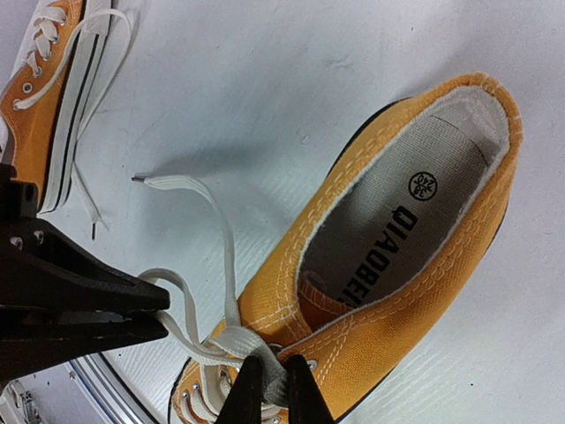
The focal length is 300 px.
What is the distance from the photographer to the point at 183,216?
182mm

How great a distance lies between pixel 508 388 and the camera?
0.353 ft

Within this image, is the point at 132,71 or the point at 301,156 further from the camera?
the point at 132,71

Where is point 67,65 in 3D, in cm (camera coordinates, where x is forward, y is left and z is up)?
(19.1, 17.3, 12.1)

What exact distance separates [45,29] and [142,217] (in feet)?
0.636

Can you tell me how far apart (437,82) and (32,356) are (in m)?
0.194

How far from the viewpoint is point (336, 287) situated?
0.413 feet

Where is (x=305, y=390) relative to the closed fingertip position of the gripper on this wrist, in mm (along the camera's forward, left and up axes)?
(-23, -5, 4)

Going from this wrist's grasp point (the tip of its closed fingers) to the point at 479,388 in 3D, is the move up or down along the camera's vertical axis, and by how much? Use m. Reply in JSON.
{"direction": "down", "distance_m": 0.040}

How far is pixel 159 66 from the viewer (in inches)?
7.16

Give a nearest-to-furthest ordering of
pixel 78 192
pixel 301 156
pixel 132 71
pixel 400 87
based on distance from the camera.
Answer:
pixel 400 87 → pixel 301 156 → pixel 132 71 → pixel 78 192

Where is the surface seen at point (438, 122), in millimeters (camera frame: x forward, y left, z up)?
(96, -58, 32)

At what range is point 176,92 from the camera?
0.579 ft

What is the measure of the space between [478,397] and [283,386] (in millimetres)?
117

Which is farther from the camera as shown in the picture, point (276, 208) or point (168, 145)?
point (168, 145)

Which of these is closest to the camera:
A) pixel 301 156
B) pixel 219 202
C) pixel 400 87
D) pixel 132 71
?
pixel 400 87

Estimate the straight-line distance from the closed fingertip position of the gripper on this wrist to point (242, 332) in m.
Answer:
0.018

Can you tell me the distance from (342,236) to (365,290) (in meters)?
0.027

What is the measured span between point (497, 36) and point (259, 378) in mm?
169

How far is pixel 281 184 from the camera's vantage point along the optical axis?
0.152 metres

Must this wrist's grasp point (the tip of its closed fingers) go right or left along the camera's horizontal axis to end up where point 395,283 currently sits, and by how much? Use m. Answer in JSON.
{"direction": "right", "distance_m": 0.047}

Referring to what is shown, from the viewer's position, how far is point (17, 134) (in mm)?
190

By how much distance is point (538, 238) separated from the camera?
3.96 inches

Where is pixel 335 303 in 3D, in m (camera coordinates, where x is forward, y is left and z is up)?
(0.105, -0.021, -0.033)

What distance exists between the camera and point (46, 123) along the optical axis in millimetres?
201

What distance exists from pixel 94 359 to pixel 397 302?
30.6cm
